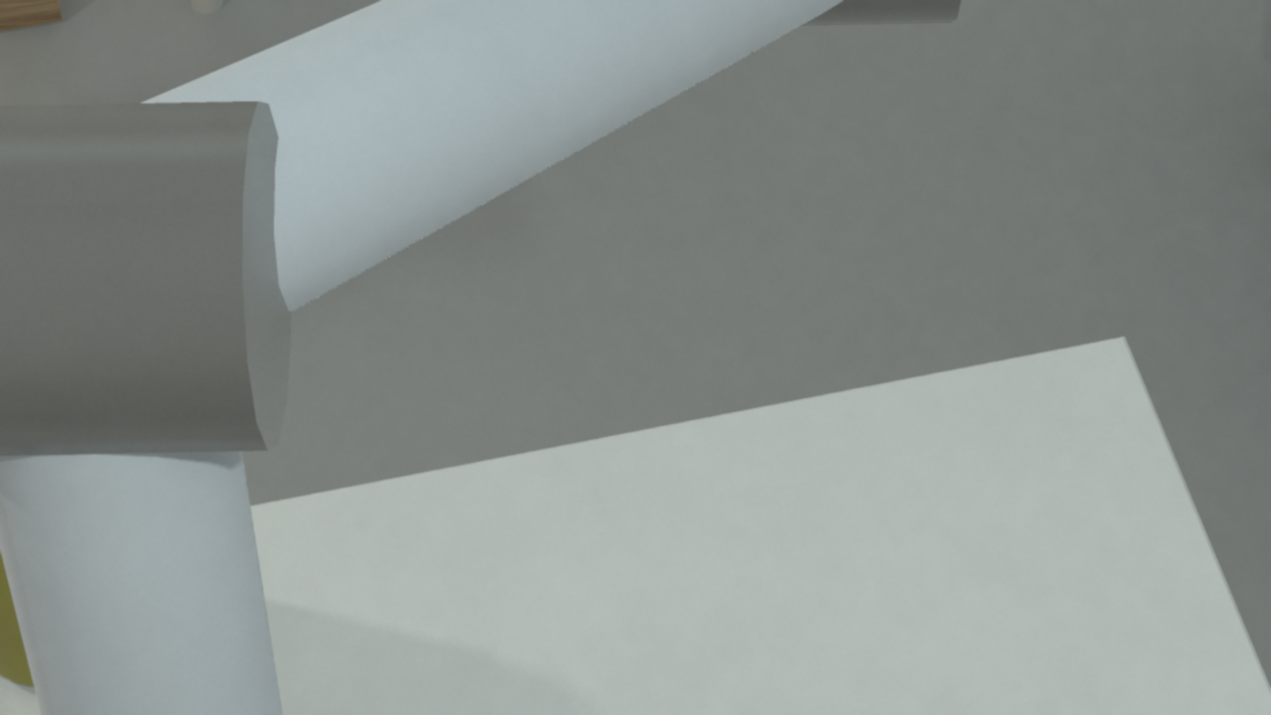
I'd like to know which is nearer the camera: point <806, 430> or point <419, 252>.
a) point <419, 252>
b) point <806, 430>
b) point <806, 430>

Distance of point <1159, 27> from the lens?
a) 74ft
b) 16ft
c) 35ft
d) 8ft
d) 8ft

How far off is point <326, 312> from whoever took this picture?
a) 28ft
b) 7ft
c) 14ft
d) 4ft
b) 7ft

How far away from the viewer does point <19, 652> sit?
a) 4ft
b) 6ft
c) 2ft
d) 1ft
a) 4ft

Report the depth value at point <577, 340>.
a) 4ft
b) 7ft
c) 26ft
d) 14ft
b) 7ft

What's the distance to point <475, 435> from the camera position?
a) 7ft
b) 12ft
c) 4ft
a) 7ft

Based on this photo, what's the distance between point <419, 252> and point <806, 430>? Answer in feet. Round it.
3ft

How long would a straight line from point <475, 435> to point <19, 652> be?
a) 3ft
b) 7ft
a) 3ft

